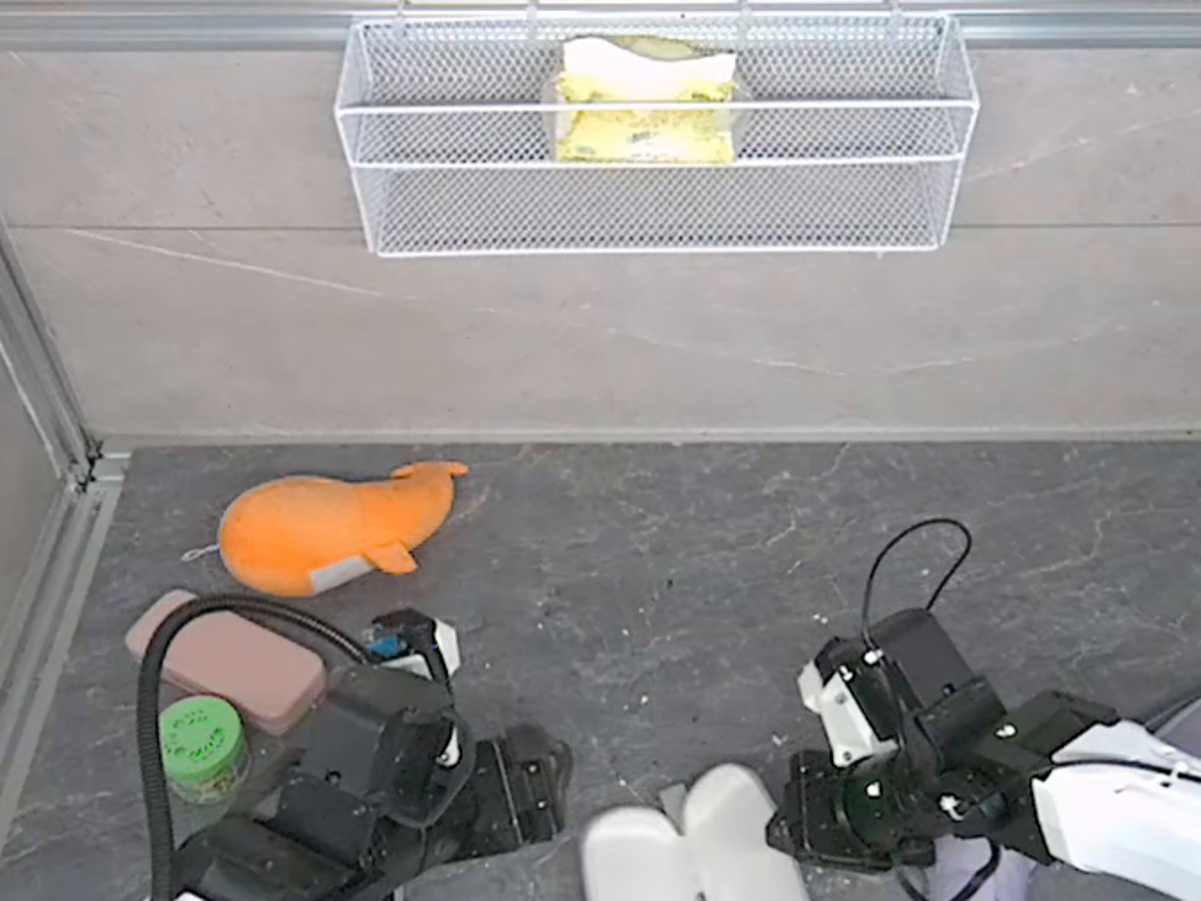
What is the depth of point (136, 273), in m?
1.12
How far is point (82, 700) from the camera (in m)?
1.06
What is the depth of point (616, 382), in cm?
121.7
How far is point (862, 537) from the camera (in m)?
1.17
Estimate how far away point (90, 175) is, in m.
1.04
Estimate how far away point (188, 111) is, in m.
1.01
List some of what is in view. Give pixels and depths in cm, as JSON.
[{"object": "yellow packet in basket", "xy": [621, 97], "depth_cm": 88.8}, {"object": "orange plush whale toy", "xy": [286, 537], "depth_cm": 109.1}]
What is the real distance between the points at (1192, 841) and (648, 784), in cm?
49.7
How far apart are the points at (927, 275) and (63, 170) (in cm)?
72.1
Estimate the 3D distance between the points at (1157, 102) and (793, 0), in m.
0.30
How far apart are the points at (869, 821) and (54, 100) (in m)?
0.81
